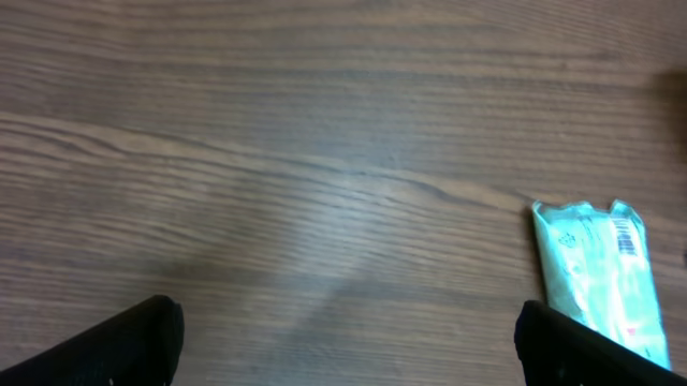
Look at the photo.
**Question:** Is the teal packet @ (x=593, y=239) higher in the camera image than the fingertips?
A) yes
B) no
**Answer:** A

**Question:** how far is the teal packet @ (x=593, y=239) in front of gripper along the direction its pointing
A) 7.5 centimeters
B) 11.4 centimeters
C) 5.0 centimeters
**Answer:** B

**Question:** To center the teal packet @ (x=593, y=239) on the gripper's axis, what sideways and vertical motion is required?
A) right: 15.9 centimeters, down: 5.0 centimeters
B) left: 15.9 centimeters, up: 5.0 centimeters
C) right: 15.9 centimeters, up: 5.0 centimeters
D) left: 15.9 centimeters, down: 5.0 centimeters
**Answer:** A

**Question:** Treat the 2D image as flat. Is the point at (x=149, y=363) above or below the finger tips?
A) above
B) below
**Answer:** B

